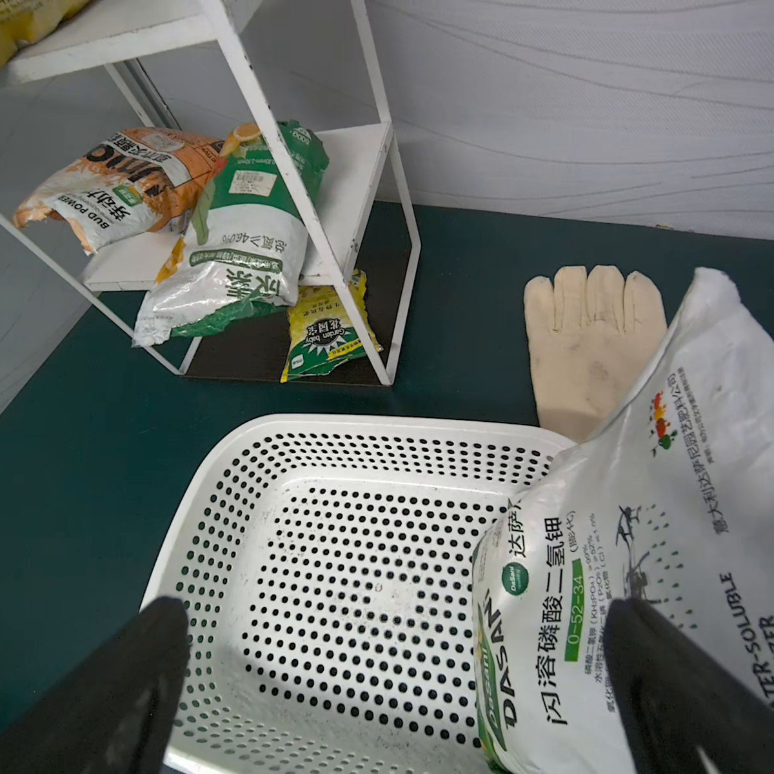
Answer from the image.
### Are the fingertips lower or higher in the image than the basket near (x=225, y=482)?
lower

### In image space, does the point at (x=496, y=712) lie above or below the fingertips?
below

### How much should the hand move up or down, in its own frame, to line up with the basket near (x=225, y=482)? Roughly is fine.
18 cm down

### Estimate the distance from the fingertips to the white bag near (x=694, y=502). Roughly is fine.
15 cm

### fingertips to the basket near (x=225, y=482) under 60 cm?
yep

